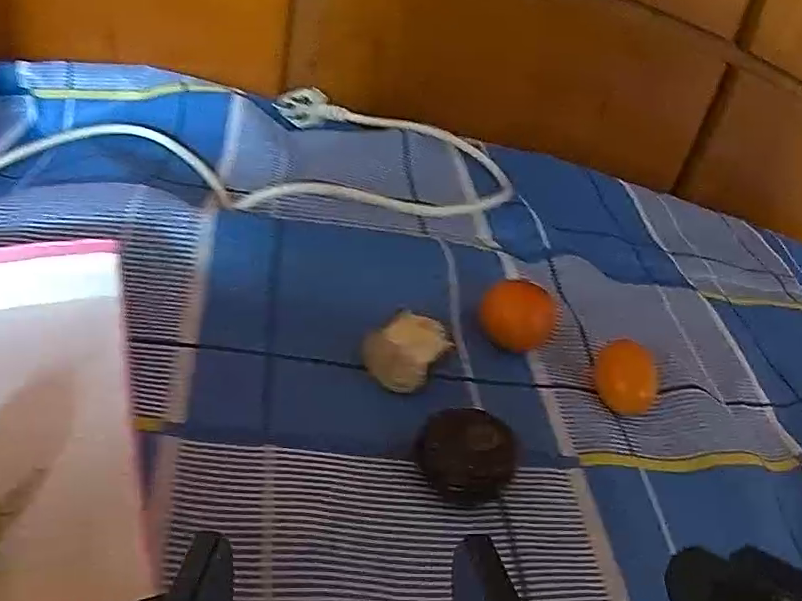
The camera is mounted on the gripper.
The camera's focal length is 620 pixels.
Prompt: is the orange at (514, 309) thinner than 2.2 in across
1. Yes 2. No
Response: 1.

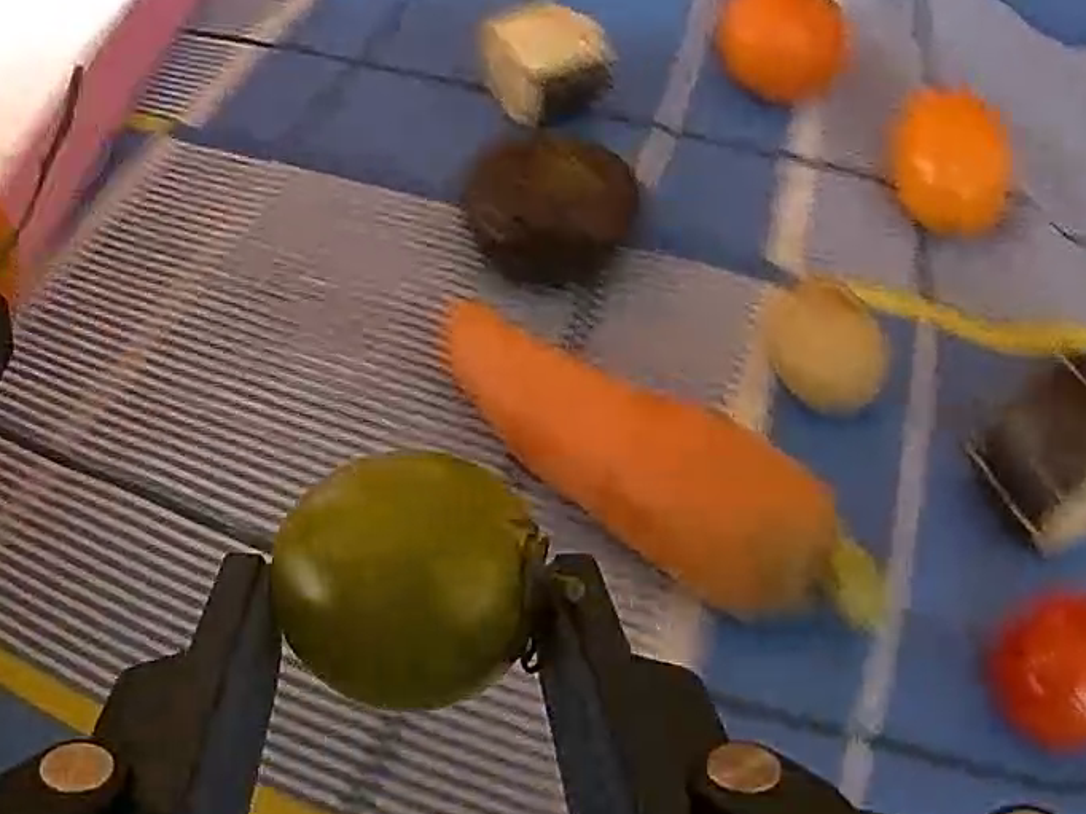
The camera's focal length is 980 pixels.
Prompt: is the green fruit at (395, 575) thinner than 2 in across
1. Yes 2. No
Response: 1.

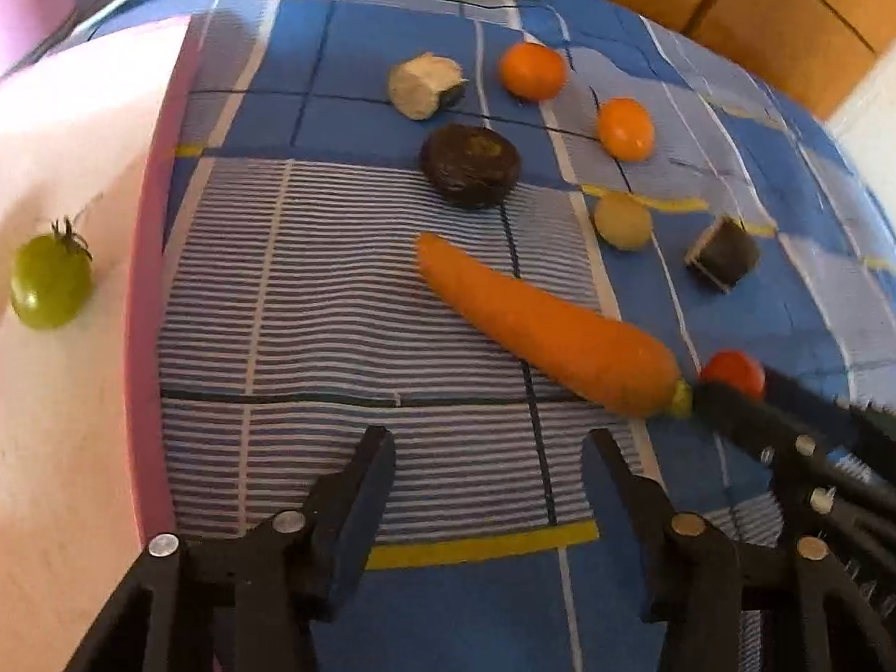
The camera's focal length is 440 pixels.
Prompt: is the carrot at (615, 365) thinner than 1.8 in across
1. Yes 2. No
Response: 1.

